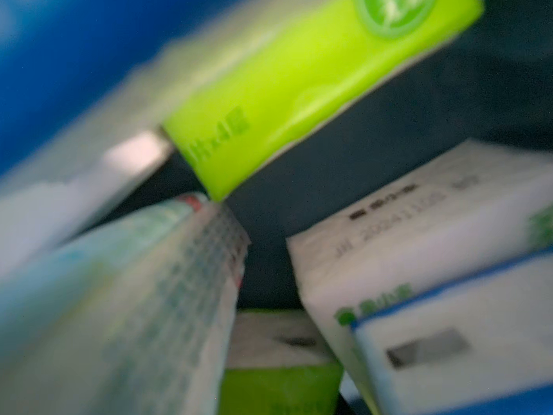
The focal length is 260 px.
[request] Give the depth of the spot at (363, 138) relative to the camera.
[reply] 7.1 centimeters
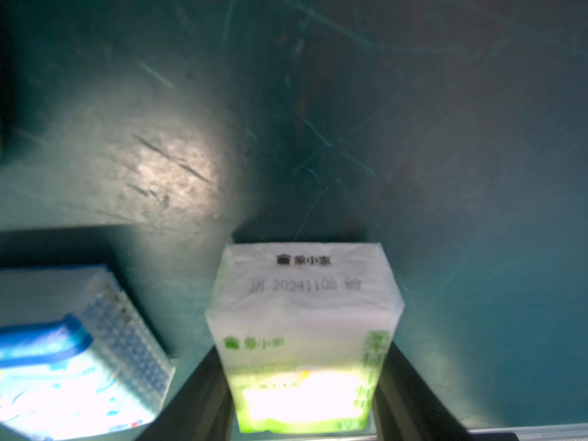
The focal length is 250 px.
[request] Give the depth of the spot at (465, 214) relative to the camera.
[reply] 8.9 centimeters
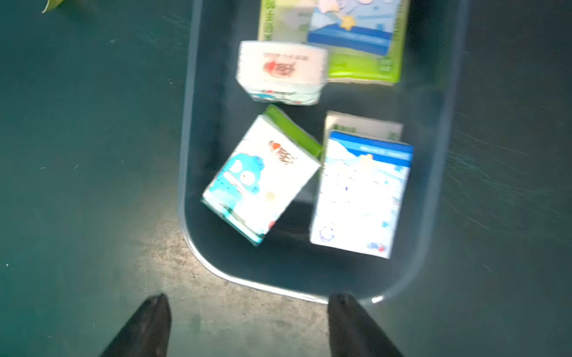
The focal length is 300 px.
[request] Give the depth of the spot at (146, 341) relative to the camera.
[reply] 7.6 centimeters
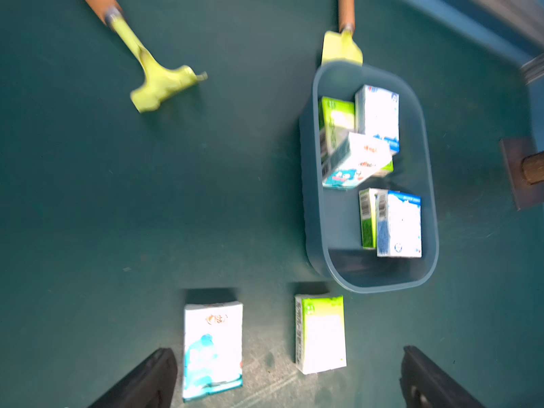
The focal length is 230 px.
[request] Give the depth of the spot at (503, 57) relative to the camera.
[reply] 49.4 centimeters
